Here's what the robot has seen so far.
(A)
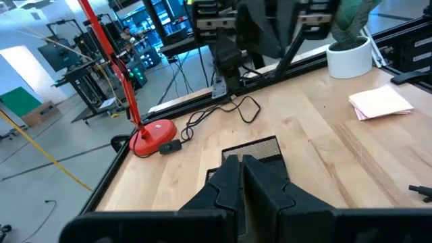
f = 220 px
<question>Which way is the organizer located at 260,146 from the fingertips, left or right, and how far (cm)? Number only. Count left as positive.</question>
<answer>-7.8</answer>
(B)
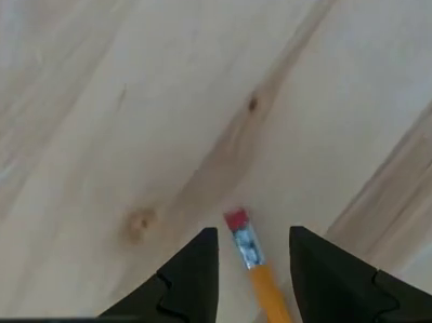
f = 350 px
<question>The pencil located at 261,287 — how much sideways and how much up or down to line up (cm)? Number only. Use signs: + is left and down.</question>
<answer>[-0.5, +2.4]</answer>
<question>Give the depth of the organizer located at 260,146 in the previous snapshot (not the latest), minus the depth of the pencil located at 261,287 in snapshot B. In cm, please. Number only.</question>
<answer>33.8</answer>
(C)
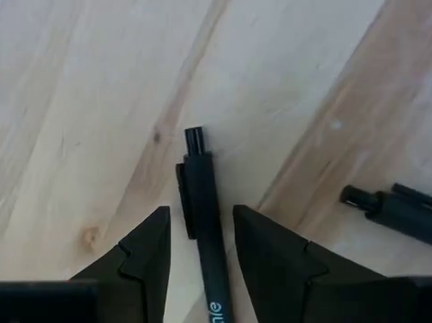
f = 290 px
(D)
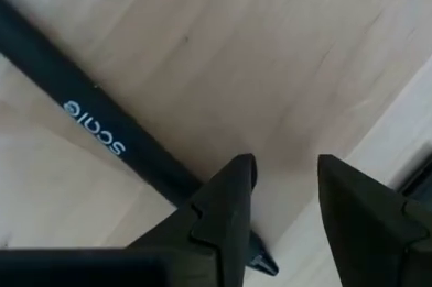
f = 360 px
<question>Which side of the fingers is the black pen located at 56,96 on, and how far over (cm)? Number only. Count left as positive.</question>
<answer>+5.7</answer>
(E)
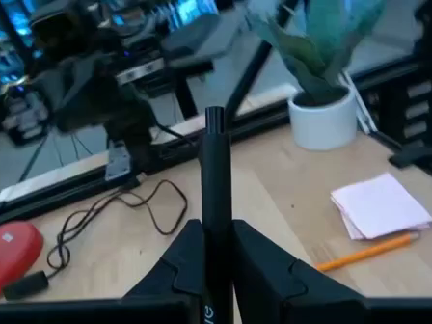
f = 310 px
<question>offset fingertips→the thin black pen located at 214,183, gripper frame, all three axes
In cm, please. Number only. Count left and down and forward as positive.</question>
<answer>[+0.2, -1.9, -0.3]</answer>
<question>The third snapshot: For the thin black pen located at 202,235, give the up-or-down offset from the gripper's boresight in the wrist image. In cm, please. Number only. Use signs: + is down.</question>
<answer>+0.7</answer>
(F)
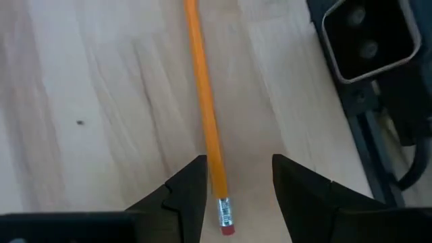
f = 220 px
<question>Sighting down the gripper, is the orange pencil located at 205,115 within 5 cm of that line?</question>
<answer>Yes</answer>
